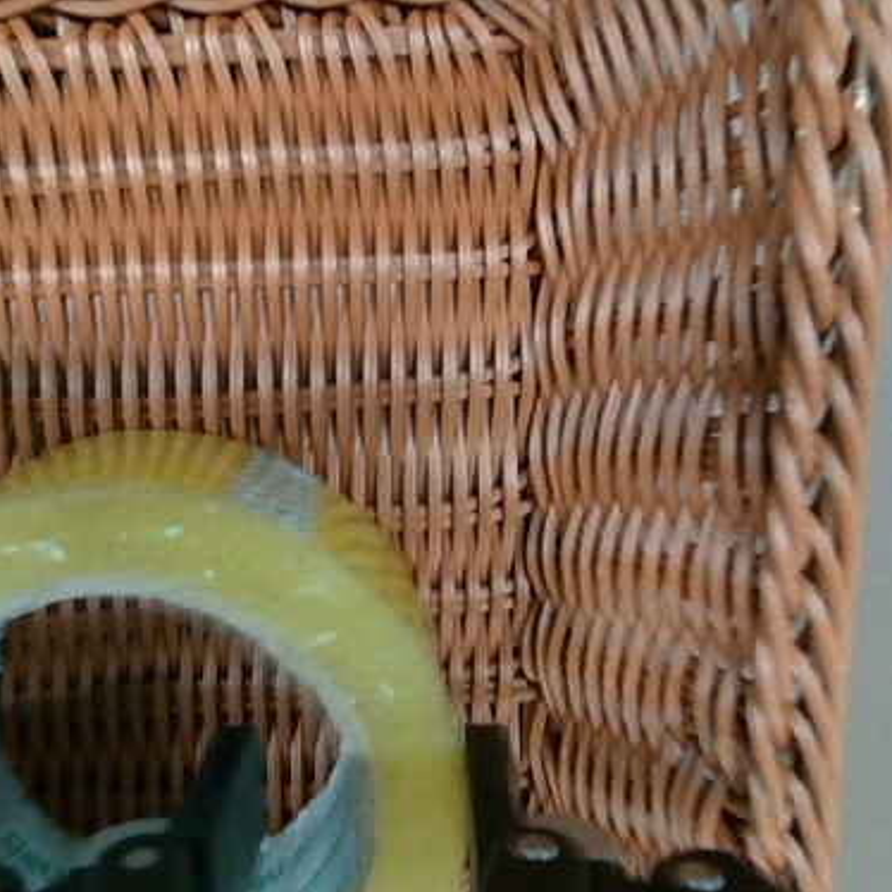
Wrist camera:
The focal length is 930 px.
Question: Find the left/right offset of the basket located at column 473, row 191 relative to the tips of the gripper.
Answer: right: 0.022 m

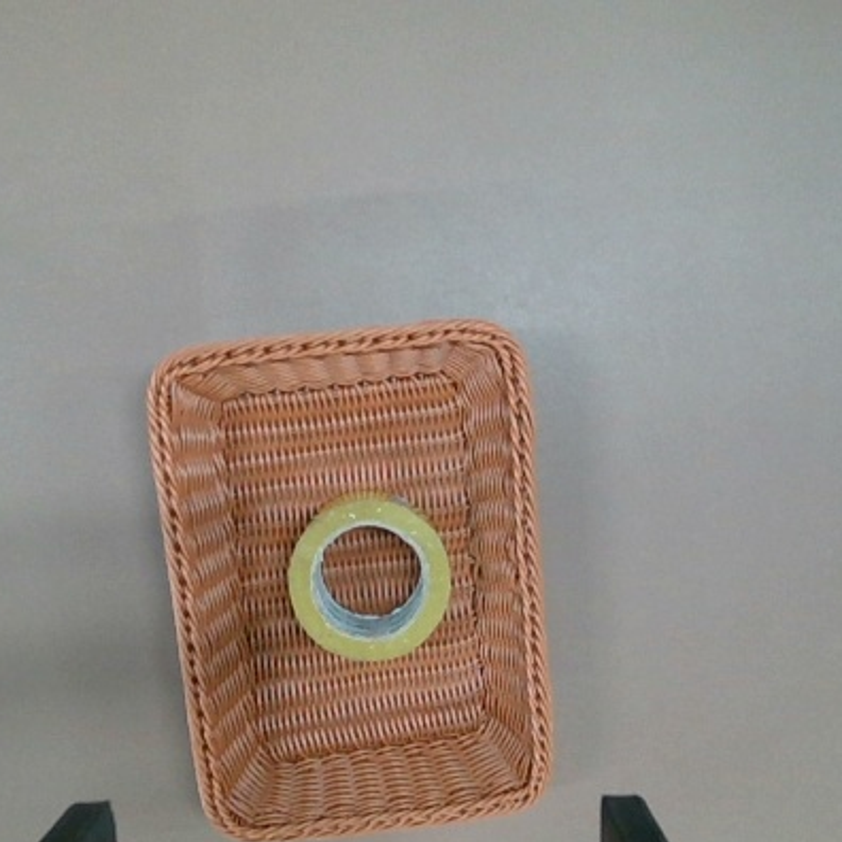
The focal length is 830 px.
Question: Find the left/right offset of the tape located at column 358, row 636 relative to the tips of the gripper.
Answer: left: 0.023 m

